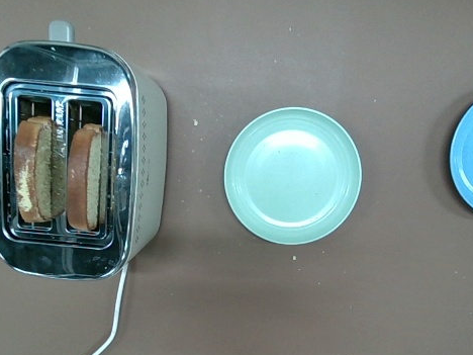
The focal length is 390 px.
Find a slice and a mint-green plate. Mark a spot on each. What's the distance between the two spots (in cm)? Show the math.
Slice: pixel (84, 160), depth ≈ 36.9 cm
Mint-green plate: pixel (293, 167), depth ≈ 57.9 cm
Offset in the image plane ≈ 22.5 cm
Depth offset = 57.9 − 36.9 = 21.0 cm
Straight-line distance = √(offset in the image plane² + depth offset²) = √(22.5² + 21.0²) = 30.8 cm
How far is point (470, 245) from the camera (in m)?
0.608
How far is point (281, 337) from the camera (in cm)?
63.6
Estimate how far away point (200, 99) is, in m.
0.568
